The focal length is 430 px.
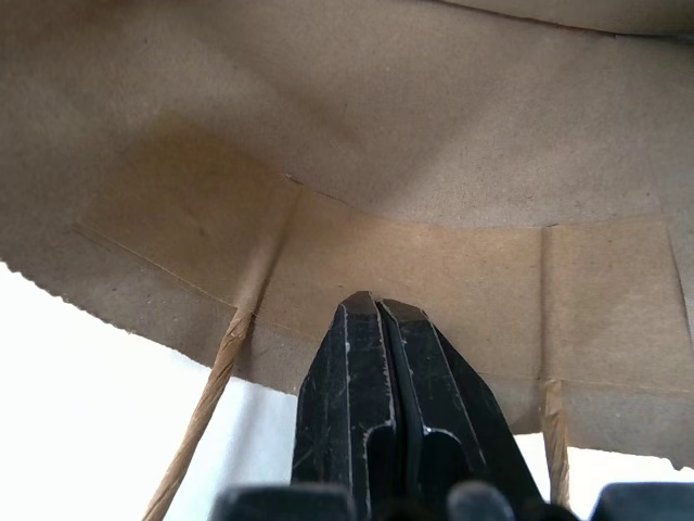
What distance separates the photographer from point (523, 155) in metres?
0.123

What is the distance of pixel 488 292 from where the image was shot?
4.36 inches

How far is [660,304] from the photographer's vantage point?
3.89 inches

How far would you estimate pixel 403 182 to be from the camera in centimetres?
12.5

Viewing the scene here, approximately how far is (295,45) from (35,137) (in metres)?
0.071

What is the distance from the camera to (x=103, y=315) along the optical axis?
9.4 centimetres

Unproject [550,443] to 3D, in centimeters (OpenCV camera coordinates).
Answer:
(4.5, 3.9, 9.1)

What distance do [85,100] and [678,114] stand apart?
156 millimetres

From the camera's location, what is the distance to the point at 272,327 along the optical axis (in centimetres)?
10.4

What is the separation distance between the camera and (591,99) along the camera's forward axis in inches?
4.91

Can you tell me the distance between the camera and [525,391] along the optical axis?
0.316 feet

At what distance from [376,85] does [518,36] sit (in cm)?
4.6

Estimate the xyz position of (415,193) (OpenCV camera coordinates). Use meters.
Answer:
(0.022, -0.019, 0.125)

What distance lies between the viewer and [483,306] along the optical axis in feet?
0.357

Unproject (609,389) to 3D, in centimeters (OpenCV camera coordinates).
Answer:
(5.9, 2.8, 9.2)

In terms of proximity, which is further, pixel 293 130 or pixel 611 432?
pixel 293 130

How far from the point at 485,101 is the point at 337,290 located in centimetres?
7.2

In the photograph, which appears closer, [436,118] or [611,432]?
[611,432]

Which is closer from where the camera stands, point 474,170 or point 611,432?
point 611,432

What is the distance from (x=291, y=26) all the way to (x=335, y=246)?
0.065m

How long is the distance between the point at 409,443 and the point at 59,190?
0.287 feet
